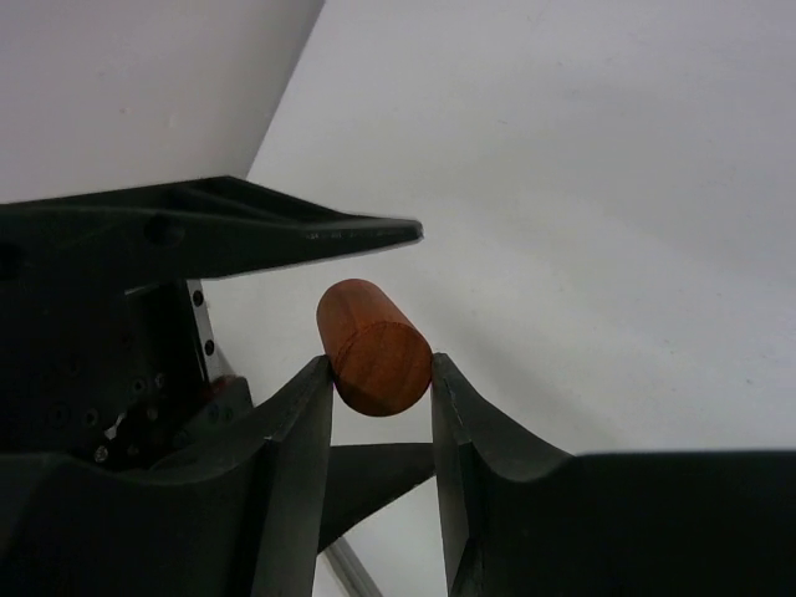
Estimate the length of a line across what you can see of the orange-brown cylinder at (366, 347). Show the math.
Actual size ≈ 2.5 cm
Edge pixels: (331, 359), (417, 332)
Size in the image = sqrt((417 - 331)^2 + (359 - 332)^2) = 90 px
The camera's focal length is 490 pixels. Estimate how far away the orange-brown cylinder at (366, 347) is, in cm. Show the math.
Depth = focal length * actual size / size in the image = 490 * 2.5 / 90 = 13.6 cm
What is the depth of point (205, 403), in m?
0.181
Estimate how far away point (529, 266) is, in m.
0.401
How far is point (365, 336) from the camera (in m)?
0.136
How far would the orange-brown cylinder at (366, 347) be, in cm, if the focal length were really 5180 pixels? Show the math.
Depth = focal length * actual size / size in the image = 5180 * 2.5 / 90 = 143.9 cm
